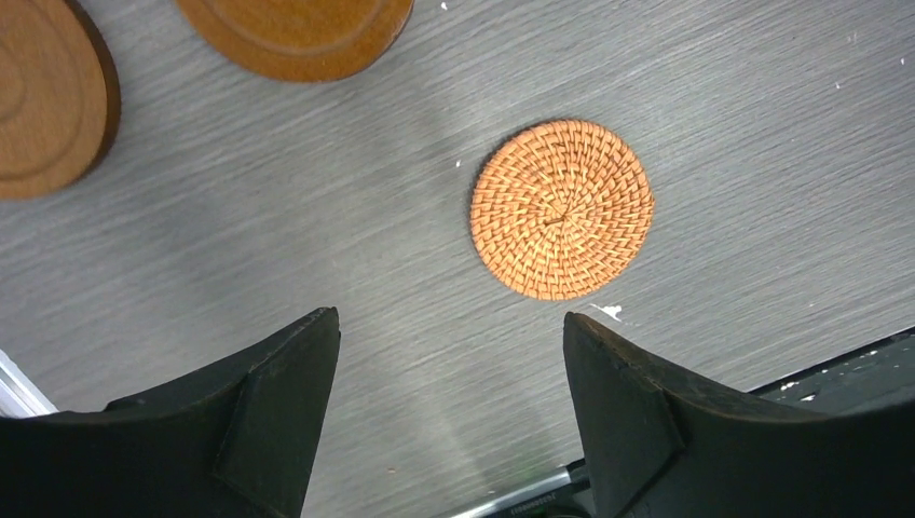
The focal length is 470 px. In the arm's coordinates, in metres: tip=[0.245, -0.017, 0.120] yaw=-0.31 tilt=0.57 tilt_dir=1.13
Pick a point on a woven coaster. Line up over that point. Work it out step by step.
Woven coaster: at (561, 207)
Going straight down, the gripper lands at: (435, 233)
Offset right in the image ~ 0.067 m
Offset up in the image ~ 0.014 m
Image right, in the arm's axes = (cos(yaw), sin(yaw)) = (cos(-0.31), sin(-0.31)) = (0.952, -0.305)
Image up, in the arm's axes = (-sin(yaw), cos(yaw)) = (0.305, 0.952)
Move = offset right * image right + offset up * image up = 0.067 * (0.952, -0.305) + 0.014 * (0.305, 0.952) = (0.068, -0.007) m
New position = tip + move = (0.245, -0.017) + (0.068, -0.007) = (0.313, -0.024) m
Distance to move = sqrt(0.068**2 + (-0.007)**2) = 0.068 m
Lined up before the move (within 0.02 m)? 0.068 >= 0.02, so no
